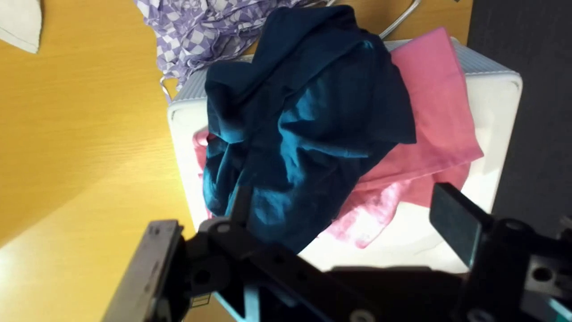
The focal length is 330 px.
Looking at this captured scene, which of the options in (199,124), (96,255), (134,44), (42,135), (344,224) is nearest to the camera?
(199,124)

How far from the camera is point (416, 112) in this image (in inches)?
12.10

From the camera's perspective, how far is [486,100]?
0.32 meters

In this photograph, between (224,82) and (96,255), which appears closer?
(224,82)

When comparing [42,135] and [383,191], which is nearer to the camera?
[383,191]

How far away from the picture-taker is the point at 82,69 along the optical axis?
47.9cm

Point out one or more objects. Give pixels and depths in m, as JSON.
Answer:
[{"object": "pink cloth", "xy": [440, 98], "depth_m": 0.299}, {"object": "blue cloth", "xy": [309, 116], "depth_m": 0.280}]

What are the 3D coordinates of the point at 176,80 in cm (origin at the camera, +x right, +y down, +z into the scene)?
(-15.9, -11.9, 48.1)

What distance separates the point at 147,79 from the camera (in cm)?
48.4

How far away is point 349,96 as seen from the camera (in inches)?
10.88

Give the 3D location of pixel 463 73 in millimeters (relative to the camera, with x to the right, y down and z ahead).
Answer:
(158, -78, 292)

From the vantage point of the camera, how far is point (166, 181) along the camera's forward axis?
56.5 cm

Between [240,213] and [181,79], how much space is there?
1.239 feet

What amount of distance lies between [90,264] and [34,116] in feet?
1.04

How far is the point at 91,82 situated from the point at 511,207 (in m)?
1.64

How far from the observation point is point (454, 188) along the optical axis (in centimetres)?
14.7

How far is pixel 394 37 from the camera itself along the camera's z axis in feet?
1.48

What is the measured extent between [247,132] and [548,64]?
134.5cm
